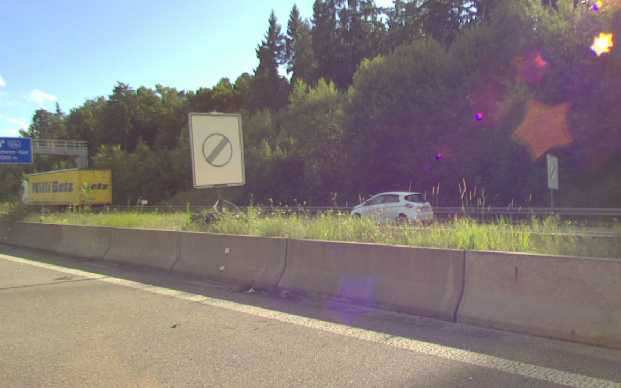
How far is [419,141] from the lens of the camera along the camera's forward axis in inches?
1250

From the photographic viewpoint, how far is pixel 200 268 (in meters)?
10.8

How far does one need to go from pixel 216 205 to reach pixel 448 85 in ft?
91.2

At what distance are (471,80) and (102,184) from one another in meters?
32.0

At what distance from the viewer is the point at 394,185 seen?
124ft

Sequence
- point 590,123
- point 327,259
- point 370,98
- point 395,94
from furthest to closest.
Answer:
point 370,98, point 395,94, point 590,123, point 327,259

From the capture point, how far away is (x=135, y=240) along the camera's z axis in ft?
43.7

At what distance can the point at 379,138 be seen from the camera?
111 feet

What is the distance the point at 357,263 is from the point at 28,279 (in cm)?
707

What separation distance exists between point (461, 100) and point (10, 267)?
23098 mm

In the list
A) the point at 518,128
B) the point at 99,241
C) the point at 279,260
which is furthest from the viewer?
the point at 518,128

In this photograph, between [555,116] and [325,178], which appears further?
[325,178]

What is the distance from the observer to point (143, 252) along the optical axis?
1294cm

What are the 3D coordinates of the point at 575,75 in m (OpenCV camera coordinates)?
(12.71, -5.53, 24.57)

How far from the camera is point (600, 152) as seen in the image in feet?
88.5

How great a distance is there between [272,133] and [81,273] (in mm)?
41015

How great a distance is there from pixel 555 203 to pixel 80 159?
62.3 meters

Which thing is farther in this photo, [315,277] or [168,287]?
[168,287]

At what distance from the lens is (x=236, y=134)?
12.9m

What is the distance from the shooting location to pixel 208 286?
9.93m

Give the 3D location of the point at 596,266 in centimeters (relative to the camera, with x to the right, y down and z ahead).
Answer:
(293, 72, 523)

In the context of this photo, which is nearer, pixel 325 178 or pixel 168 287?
pixel 168 287

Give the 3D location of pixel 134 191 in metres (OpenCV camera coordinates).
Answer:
(-19.54, -0.26, 64.89)
